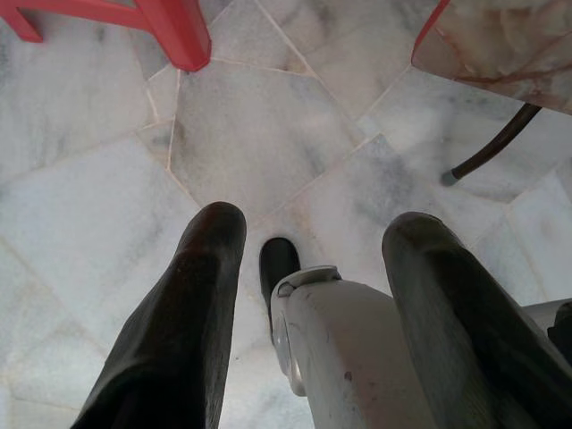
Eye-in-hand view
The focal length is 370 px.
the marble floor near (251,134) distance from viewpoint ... 659 mm
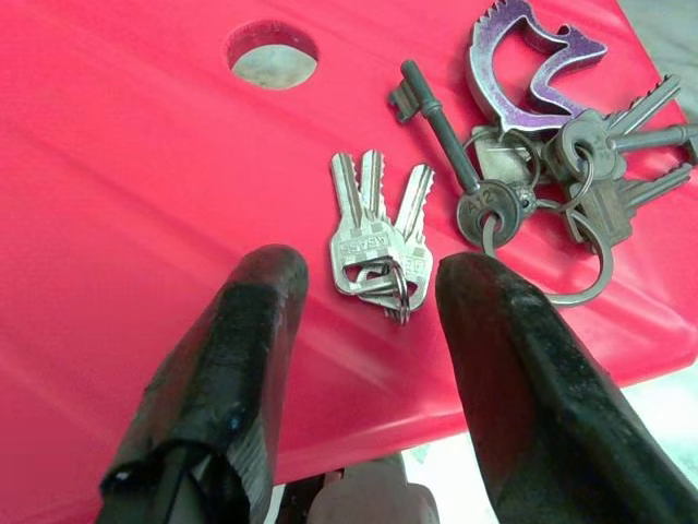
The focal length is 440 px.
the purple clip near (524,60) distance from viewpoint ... 148 mm
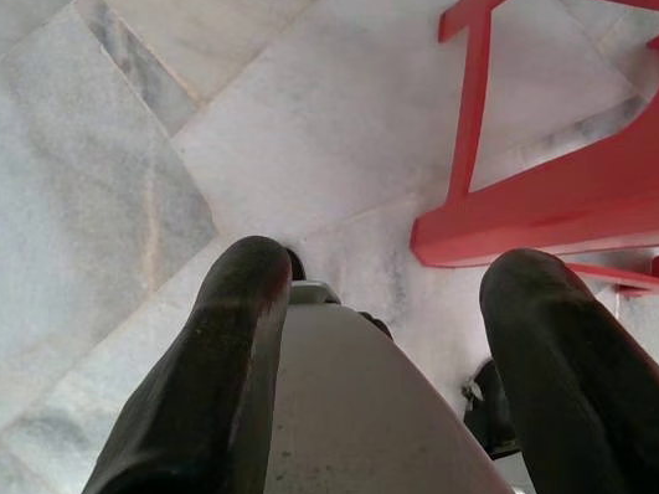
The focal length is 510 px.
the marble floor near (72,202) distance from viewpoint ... 635 mm
